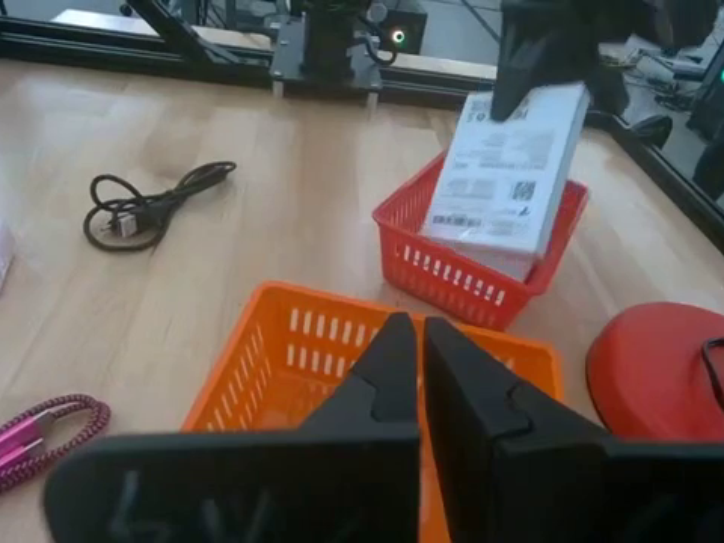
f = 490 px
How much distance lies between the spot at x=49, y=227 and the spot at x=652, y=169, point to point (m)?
0.591
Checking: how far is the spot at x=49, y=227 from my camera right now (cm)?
34.7
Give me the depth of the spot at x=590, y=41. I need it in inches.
12.9
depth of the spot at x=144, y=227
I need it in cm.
35.1
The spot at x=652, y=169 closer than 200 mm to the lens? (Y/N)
N
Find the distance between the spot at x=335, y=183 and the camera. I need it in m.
0.443
